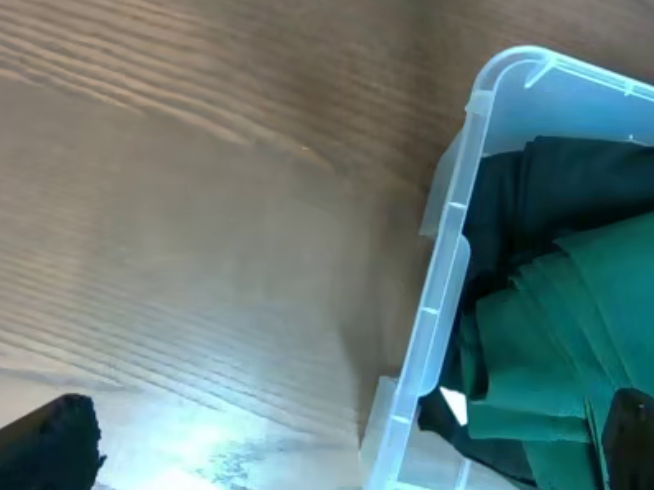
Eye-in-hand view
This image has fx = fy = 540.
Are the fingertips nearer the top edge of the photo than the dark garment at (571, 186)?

Nope.

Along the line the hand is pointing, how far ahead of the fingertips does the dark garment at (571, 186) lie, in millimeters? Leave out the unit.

225

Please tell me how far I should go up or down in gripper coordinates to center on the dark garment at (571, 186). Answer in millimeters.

down: 43

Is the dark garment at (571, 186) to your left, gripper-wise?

Nope.

